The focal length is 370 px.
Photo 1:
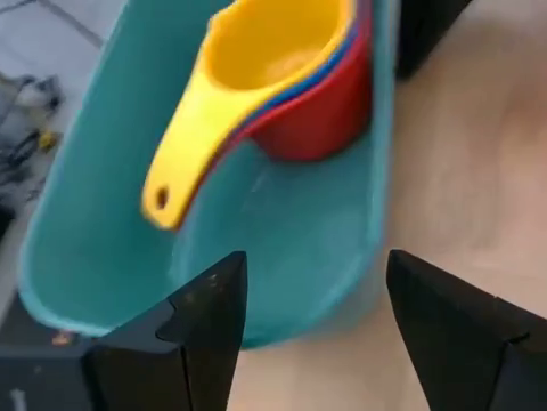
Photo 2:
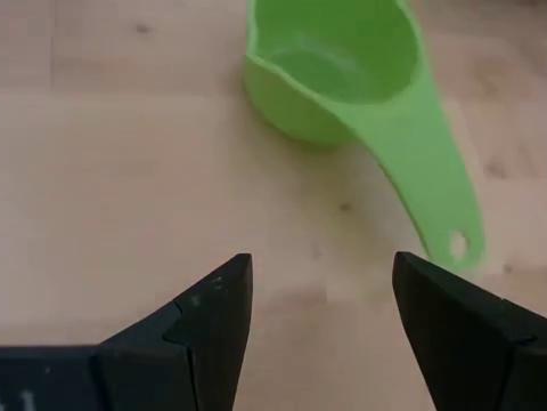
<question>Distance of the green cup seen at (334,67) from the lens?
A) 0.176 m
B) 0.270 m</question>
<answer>A</answer>
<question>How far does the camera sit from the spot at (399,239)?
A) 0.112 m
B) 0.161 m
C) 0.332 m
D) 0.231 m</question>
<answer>B</answer>
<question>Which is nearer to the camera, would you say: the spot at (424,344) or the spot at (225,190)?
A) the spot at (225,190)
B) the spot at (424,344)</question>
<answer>B</answer>
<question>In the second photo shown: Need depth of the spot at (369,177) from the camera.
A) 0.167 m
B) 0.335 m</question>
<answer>A</answer>
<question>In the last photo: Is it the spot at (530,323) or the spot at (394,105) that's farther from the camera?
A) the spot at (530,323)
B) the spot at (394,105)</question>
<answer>B</answer>
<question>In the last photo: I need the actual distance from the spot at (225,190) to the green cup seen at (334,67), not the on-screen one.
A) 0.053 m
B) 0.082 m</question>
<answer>B</answer>
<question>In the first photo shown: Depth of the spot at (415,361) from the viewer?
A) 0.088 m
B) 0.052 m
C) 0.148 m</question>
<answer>A</answer>
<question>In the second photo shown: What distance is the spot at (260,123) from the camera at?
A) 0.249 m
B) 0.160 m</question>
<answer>B</answer>
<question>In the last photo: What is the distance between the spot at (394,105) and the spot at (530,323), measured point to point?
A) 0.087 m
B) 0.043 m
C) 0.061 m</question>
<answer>A</answer>
